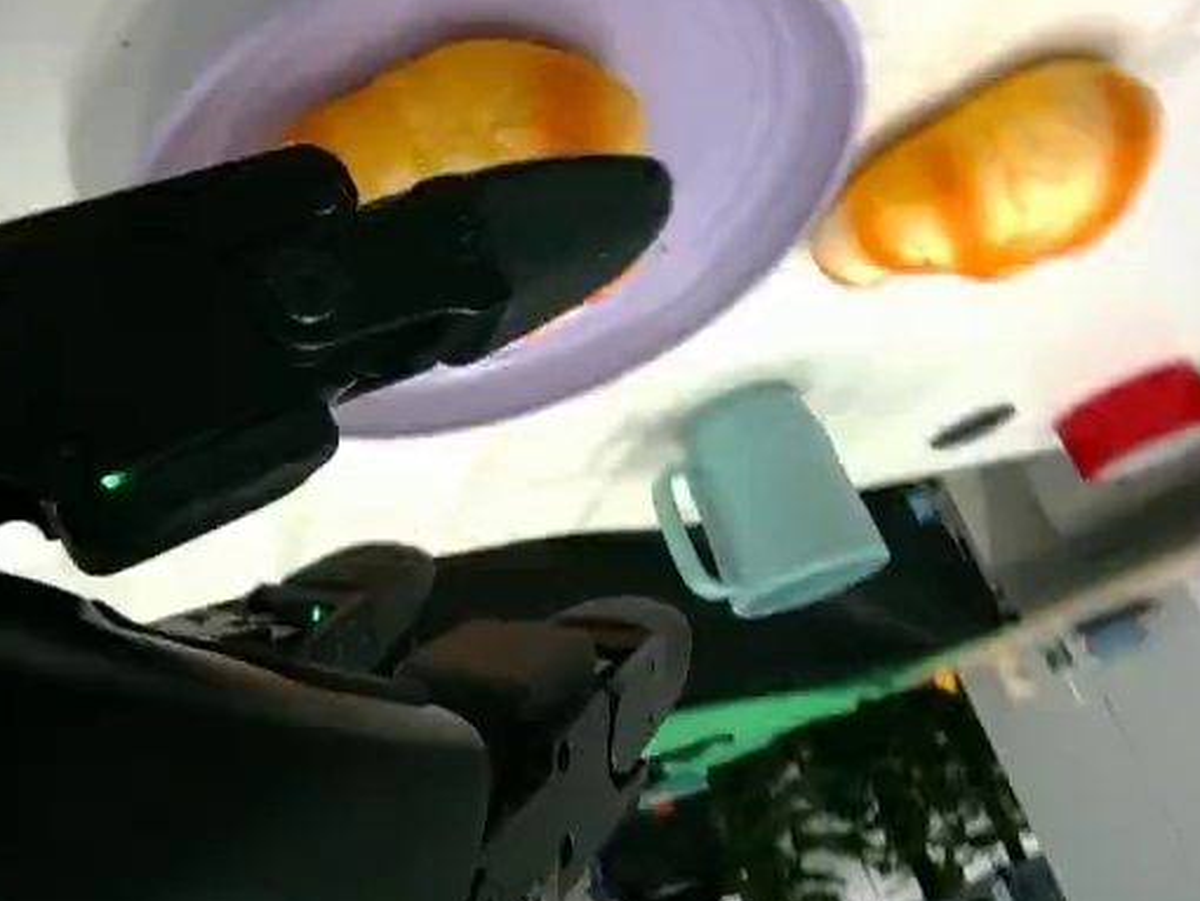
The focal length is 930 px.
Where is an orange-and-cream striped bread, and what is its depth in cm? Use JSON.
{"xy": [464, 123], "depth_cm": 19.7}
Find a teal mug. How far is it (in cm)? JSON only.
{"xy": [772, 499], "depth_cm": 42.6}
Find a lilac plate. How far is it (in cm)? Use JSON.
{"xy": [768, 102], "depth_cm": 24.5}
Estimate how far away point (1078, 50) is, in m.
0.277
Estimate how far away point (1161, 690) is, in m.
1.904
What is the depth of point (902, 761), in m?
3.743
